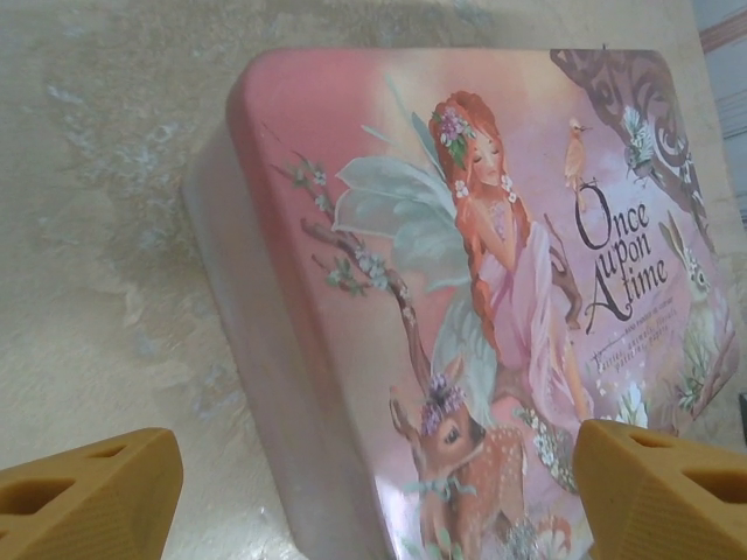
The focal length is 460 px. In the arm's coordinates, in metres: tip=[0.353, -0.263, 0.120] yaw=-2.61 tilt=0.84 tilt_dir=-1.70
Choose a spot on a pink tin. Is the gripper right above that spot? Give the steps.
Pink tin: at (458, 247)
Where the gripper would land: (222, 401)
Error right in the image ≈ 0.043 m
Error up in the image ≈ 0.051 m
Image right, in the arm's axes = (cos(yaw), sin(yaw)) = (cos(-2.61), sin(-2.61)) = (-0.862, -0.507)
Image up, in the arm's axes = (-sin(yaw), cos(yaw)) = (0.507, -0.862)
Move = error right · image right + error up · image up = 0.043 · (-0.862, -0.507) + 0.051 · (0.507, -0.862) = (-0.011, -0.066) m
New position = tip + move = (0.353, -0.263) + (-0.011, -0.066) = (0.342, -0.329) m
Distance to move = √((-0.011)² + (-0.066)²) = 0.067 m
Lined up (within 0.02 m)? 0.067 ≥ 0.02, so no
